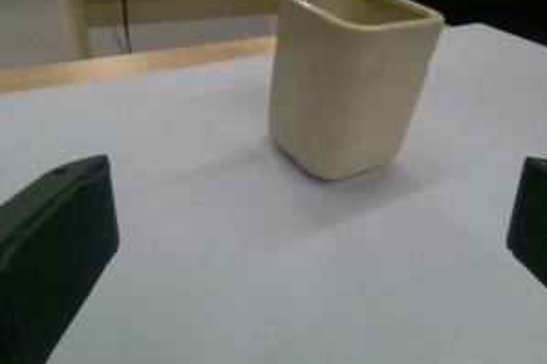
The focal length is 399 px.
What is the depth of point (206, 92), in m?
0.365
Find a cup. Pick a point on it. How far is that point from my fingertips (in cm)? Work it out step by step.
Where the fingertips would meet: pixel (306, 172), depth ≈ 11.2 cm
Cup: pixel (352, 78), depth ≈ 21.8 cm
Ahead = object depth − fingertip depth = 21.8 − 11.2 = 10.6 cm
Right of the fingertips ≈ 3.5 cm
Down from the fingertips ≈ -5.0 cm
Straight-line distance = √(ahead² + right² + down²) = √(10.6² + 3.5² + (-5.0)²) = 12.2 cm
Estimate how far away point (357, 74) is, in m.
0.217
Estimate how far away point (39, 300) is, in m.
0.064
